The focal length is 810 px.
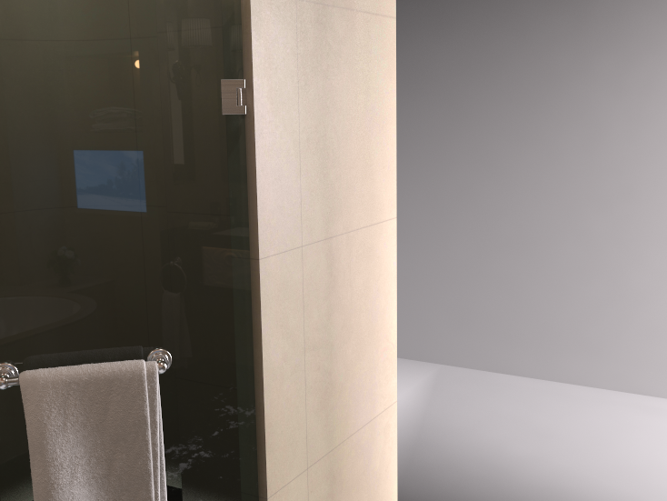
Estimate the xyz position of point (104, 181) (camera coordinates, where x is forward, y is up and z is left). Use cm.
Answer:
(512, 44, 147)

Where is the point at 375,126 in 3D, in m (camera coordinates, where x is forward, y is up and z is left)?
(2.48, 0.38, -0.13)

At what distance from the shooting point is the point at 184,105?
5260mm

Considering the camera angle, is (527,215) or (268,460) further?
(527,215)

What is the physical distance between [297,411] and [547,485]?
1564 mm

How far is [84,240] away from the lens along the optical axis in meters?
5.01

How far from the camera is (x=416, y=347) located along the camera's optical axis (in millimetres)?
4900

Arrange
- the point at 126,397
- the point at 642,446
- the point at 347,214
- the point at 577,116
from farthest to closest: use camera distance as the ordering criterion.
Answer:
the point at 577,116 → the point at 642,446 → the point at 347,214 → the point at 126,397

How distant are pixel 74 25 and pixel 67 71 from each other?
1.02 feet

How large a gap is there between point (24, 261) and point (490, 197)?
276 centimetres

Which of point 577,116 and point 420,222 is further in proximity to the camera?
point 420,222

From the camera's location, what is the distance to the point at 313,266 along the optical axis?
221cm

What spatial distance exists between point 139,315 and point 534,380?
2.44 meters

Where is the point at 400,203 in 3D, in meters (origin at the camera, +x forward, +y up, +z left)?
(4.80, 0.28, -0.40)

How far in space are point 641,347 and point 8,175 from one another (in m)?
3.73

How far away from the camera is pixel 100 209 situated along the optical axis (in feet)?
16.7

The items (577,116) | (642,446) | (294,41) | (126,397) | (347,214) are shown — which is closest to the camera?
(126,397)

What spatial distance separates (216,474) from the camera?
4974mm

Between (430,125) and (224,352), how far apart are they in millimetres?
1916

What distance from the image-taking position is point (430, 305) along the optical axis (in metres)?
4.81

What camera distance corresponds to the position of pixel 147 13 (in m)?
5.29

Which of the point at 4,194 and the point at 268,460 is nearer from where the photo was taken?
the point at 268,460

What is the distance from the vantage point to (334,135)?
226cm
